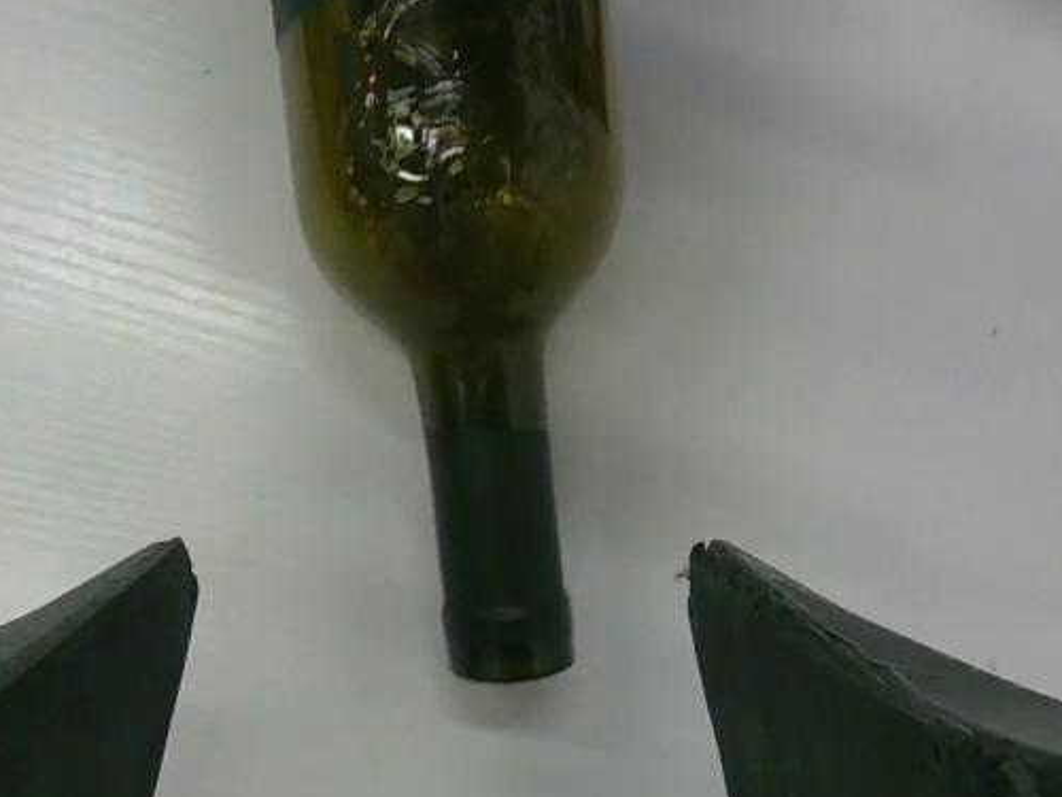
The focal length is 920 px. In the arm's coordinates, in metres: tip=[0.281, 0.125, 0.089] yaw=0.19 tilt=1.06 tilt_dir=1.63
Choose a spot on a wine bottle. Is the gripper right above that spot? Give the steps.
Wine bottle: at (442, 39)
Where the gripper would land: (364, 572)
Error right in the picture: about 0.003 m
Error up in the picture: about 0.100 m
Picture right, in the arm's axes = (cos(yaw), sin(yaw)) = (cos(0.19), sin(0.19)) = (0.982, 0.189)
Picture up, in the arm's axes = (-sin(yaw), cos(yaw)) = (-0.189, 0.982)
Move = error right * picture right + error up * picture up = 0.003 * (0.982, 0.189) + 0.100 * (-0.189, 0.982) = (-0.016, 0.099) m
Goal = tip + move = (0.281, 0.125) + (-0.016, 0.099) = (0.265, 0.224) m
Length of the move = sqrt((-0.016)^2 + 0.099^2) = 0.100 m
Lined up (within 0.02 m)? 0.100 >= 0.02, so no
